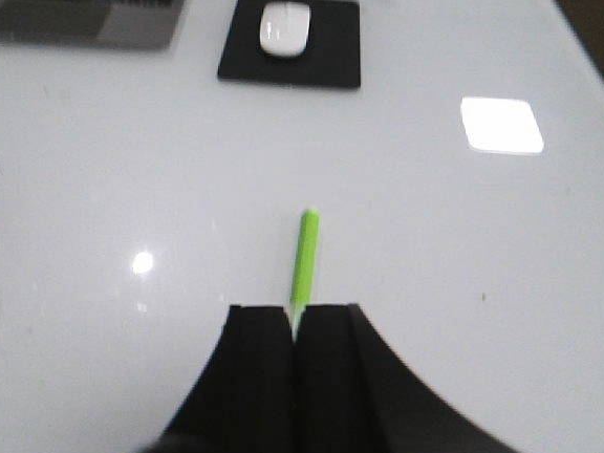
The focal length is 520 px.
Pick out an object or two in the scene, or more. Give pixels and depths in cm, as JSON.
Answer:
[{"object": "lime green marker", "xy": [304, 257], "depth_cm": 42.3}]

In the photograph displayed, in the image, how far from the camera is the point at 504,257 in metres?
0.446

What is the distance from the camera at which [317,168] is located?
0.492 m

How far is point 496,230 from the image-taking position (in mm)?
463

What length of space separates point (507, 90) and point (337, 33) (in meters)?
0.208

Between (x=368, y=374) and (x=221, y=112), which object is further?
(x=221, y=112)

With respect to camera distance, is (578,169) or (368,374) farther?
(578,169)

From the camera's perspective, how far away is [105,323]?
38.6 cm

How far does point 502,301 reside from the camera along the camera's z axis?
0.420 meters

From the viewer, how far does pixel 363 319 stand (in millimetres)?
110

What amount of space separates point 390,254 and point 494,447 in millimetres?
368

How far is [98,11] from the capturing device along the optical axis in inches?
23.90

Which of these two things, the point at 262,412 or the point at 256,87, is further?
the point at 256,87

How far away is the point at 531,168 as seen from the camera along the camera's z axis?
1.673 ft

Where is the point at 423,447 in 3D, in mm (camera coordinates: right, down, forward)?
(17, 30, 73)

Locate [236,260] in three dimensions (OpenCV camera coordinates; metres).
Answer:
(-0.054, 0.028, 0.425)

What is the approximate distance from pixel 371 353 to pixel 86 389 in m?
0.319

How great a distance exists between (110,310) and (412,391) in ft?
1.142
